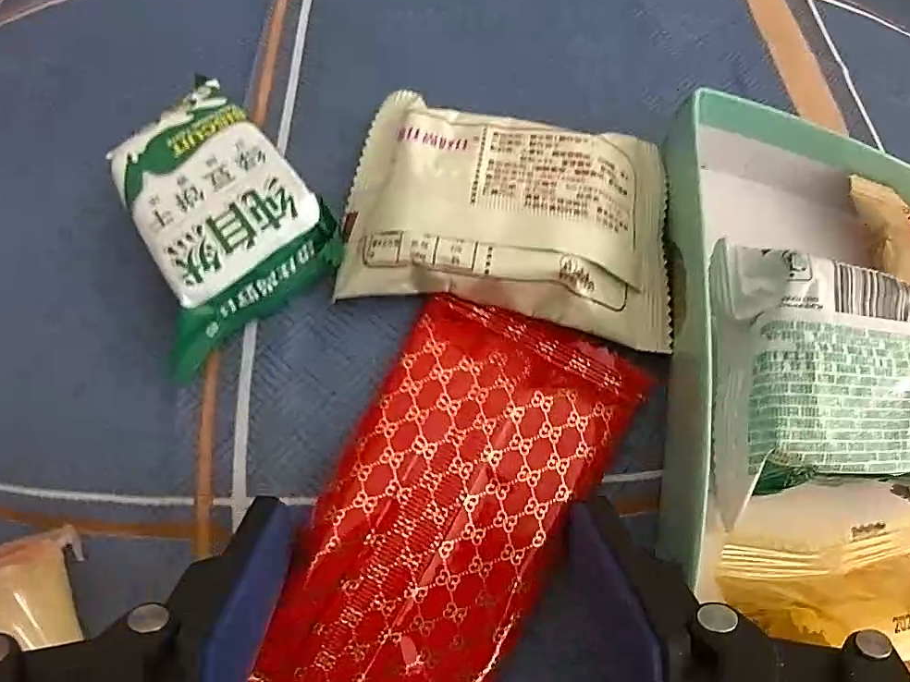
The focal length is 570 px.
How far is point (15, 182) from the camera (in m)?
0.16
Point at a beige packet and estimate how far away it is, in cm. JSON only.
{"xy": [543, 221], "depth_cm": 12.6}
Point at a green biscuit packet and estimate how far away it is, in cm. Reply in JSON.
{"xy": [219, 208], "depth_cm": 12.3}
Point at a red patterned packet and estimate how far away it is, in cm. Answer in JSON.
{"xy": [424, 554], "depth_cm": 11.3}
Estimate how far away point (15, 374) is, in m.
0.14
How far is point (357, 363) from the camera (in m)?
0.14
